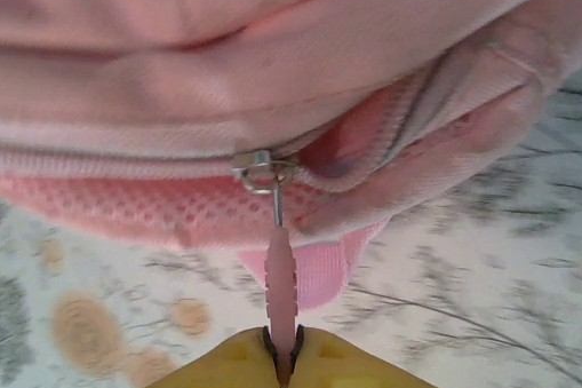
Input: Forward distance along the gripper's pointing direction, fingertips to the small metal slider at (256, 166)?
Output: about 1.6 centimeters
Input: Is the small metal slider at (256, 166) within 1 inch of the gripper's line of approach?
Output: no
